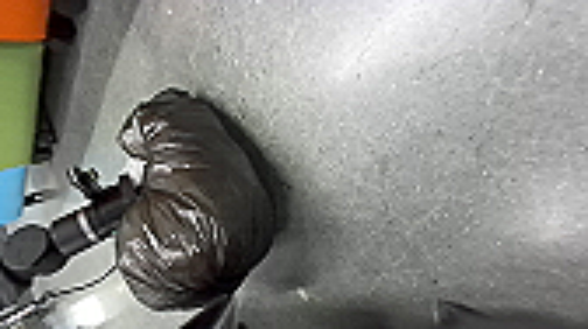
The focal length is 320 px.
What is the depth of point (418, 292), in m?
0.357
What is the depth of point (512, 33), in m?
0.251
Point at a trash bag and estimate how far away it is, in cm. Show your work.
Pixel: (194, 236)
Opposite edges: (138, 201), (267, 201)
Apparent size = 267 - 138 = 129 px
Real size ≈ 14.5 cm
Depth = focal length * real size / apparent size = 320 * 14.5 / 129 = 36.0 cm
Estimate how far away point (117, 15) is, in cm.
63.6
